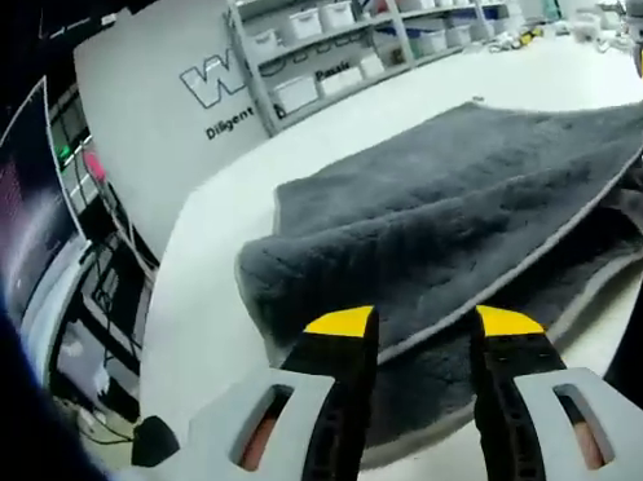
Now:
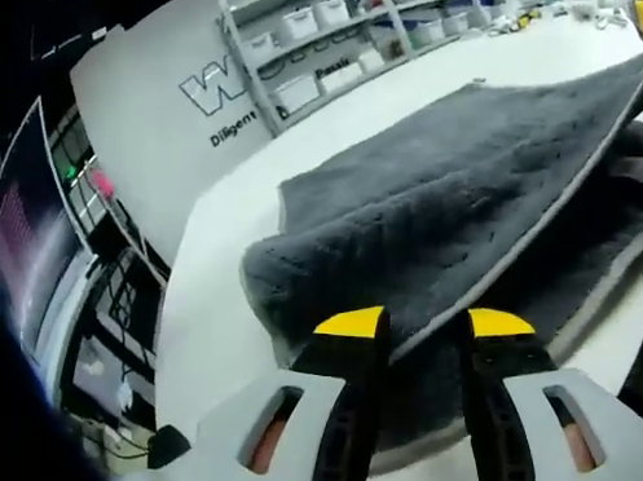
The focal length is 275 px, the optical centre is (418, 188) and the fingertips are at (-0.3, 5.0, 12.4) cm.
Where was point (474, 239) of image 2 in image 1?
[459, 265]
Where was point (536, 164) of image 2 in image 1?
[523, 204]
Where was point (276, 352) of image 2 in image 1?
[267, 349]
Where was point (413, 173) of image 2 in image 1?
[409, 188]
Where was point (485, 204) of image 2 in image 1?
[473, 235]
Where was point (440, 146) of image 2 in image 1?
[437, 162]
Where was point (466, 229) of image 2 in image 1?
[453, 255]
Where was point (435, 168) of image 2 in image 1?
[430, 185]
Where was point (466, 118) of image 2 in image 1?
[462, 131]
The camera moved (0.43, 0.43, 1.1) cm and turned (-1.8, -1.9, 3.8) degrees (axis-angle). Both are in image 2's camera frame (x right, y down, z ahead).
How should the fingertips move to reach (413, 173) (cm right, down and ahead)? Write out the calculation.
Same point in image 1: (409, 188)
Lens distortion: small
With the camera's turn undone = (409, 188) rotated by (1.8, 1.9, -3.8) degrees = (418, 180)
Shift in y = 180 - 173 = 7 px, too small to triangulate
Depth ≈ 24.4 cm
Right of the camera = (x - centre x) × depth / focal length = (413 - 418) × 24.4 / 275 = -0.4 cm
Down from the camera = (y - centre y) × depth / focal length = (173 - 188) × 24.4 / 275 = -1.3 cm
From the fingertips = (right, down, depth) - fingertips = (-0.4, -1.3, 24.4) - (-0.3, 5.0, 12.4) = (-0.1, -6.3, 12.0) cm
If I closed now, would that point be between the fingertips? no
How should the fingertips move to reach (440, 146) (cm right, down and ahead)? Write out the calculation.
Same point in image 1: (437, 162)
Lens distortion: small
With the camera's turn undone = (437, 162) rotated by (1.8, 1.9, -3.8) degrees = (444, 152)
Shift in y = 152 - 146 = 6 px, too small to triangulate
Depth ≈ 27.7 cm
Right of the camera = (x - centre x) × depth / focal length = (440 - 418) × 27.7 / 275 = 2.2 cm
Down from the camera = (y - centre y) × depth / focal length = (146 - 188) × 27.7 / 275 = -4.2 cm
From the fingertips = (right, down, depth) - fingertips = (2.2, -4.2, 27.7) - (-0.3, 5.0, 12.4) = (2.5, -9.2, 15.3) cm
If I closed now, would that point be between the fingertips? no
